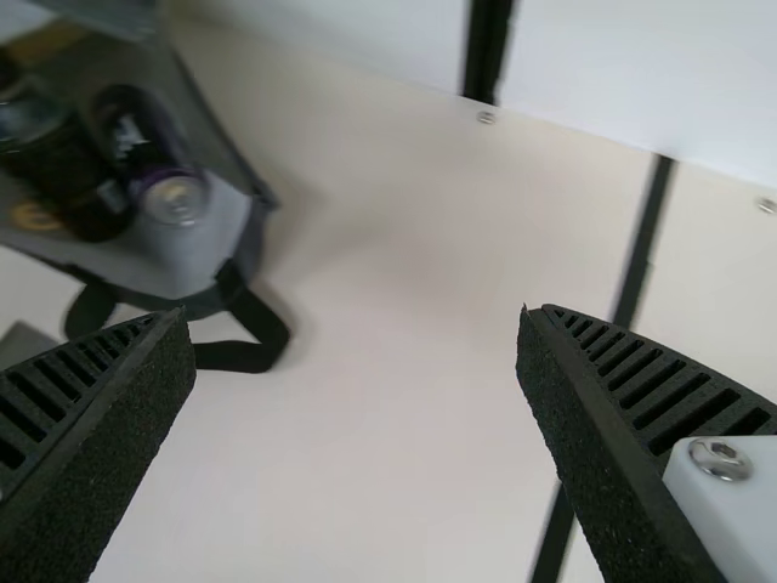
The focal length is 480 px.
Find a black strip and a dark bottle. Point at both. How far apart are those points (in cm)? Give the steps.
Black strip: at (487, 27), depth ≈ 40.1 cm
Dark bottle: at (50, 151), depth ≈ 34.1 cm
Difference across the image ≈ 35.0 cm
Depth difference = 40.1 − 34.1 = 6.0 cm
Straight-line distance = √(difference across the image² + depth difference²) = √(35.0² + 6.0²) = 35.5 cm
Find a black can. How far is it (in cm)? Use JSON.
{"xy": [160, 173], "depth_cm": 37.6}
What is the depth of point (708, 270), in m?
0.388
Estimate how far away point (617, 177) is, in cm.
42.7
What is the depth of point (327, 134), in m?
0.465
